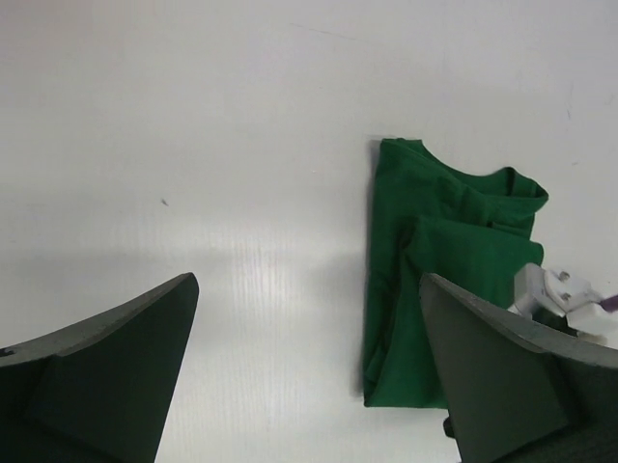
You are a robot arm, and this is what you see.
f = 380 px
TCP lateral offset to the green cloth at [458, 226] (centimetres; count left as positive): -15.6
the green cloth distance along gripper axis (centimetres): 16.5
